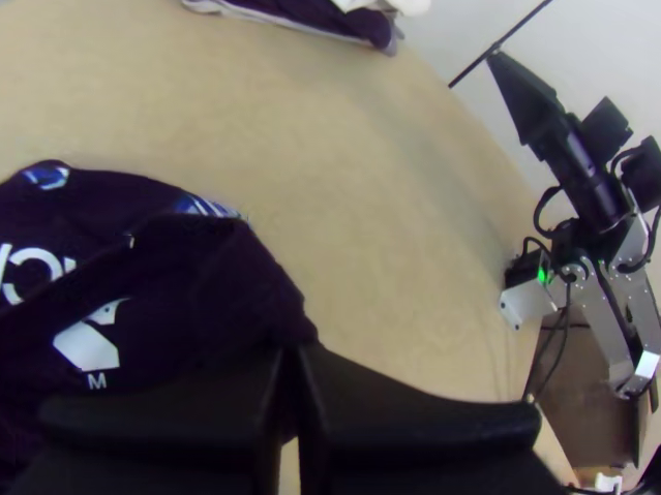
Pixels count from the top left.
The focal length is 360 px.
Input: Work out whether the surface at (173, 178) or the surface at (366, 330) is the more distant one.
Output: The surface at (366, 330).
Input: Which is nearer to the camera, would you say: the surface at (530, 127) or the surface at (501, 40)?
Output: The surface at (530, 127).
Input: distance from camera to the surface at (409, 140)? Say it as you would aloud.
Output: Forty-two centimetres.
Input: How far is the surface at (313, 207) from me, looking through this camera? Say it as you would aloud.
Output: Thirty centimetres.
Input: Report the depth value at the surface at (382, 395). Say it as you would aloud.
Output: Six centimetres.
